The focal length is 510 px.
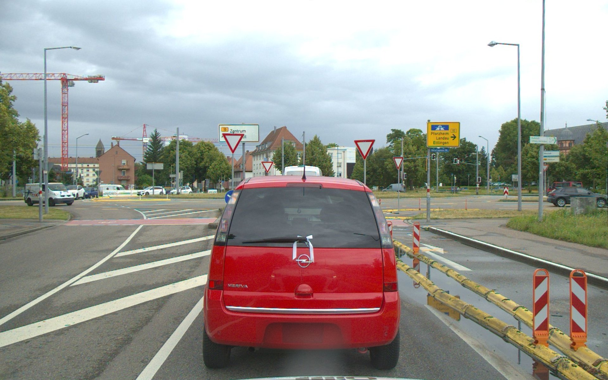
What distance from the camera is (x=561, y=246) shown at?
41.8 ft

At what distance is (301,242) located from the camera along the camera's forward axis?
3908mm

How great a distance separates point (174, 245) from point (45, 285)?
5438 millimetres

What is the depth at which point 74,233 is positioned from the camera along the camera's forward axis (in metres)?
18.7

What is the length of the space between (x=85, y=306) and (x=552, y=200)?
124 ft

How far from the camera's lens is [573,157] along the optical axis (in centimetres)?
7457

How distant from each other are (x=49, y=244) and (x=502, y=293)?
13060mm

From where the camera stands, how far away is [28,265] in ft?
35.6

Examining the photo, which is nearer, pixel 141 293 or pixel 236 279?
pixel 236 279

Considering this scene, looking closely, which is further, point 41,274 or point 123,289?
point 41,274

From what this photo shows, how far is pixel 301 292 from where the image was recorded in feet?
12.6

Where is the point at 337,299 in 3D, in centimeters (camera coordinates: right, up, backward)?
(21, -81, -387)

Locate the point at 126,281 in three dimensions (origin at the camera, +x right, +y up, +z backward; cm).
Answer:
(-305, -150, -851)

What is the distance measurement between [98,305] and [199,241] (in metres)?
7.82

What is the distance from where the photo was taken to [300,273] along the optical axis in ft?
12.7

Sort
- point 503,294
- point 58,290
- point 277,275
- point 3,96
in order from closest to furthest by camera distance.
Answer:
1. point 277,275
2. point 503,294
3. point 58,290
4. point 3,96

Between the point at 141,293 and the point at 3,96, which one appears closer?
the point at 141,293

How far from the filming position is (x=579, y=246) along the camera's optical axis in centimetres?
1246

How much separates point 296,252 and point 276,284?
278mm

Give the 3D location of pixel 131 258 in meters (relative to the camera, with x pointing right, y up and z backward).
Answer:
(-3.93, -1.51, -11.35)

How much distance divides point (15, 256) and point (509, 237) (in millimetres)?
13271

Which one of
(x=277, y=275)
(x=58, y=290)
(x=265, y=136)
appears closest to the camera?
(x=277, y=275)

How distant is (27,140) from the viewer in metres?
33.1
